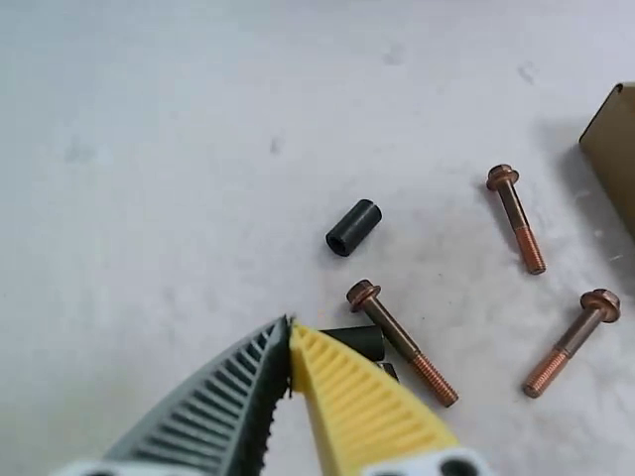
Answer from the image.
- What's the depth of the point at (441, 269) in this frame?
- Roughly 0.252 meters.
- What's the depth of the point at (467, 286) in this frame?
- Roughly 0.246 meters.
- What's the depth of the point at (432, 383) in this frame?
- Roughly 0.208 meters.
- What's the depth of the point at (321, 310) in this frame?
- Roughly 0.240 meters.
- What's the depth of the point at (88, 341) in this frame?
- Roughly 0.232 meters.
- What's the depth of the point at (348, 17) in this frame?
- Roughly 0.381 meters.
